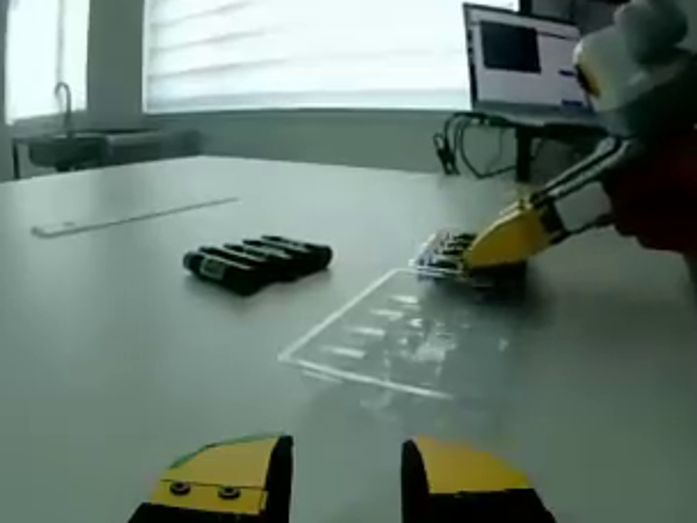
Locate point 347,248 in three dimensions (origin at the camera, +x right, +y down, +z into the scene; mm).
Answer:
(-1, -11, 408)

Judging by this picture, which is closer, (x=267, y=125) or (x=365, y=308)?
(x=365, y=308)

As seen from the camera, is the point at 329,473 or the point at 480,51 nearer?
the point at 329,473

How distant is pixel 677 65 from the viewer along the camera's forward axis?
0.698 ft

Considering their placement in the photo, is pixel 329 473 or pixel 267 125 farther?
pixel 267 125

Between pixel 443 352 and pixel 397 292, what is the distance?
0.262 ft

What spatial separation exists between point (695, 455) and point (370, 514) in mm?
135

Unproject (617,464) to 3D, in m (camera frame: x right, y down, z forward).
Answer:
(0.102, 0.077, 0.152)

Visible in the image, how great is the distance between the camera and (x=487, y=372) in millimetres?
218

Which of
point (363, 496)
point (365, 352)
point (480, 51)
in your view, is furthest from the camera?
point (480, 51)

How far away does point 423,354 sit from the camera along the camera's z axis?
0.235 metres

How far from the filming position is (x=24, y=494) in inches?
4.92

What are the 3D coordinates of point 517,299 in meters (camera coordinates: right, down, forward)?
(0.109, 0.024, 0.299)

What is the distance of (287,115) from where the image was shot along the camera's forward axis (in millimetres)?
1715

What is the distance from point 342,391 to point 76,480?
0.116 meters

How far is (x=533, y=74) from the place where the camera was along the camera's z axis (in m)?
0.950

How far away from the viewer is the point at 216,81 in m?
1.885

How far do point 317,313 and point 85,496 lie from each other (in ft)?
0.569

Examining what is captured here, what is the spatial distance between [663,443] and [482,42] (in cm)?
93.8

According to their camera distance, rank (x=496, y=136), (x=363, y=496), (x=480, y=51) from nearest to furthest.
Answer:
(x=363, y=496), (x=480, y=51), (x=496, y=136)

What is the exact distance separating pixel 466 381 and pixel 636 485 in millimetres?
91

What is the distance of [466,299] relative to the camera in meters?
0.300

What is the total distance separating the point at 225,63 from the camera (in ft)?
6.047
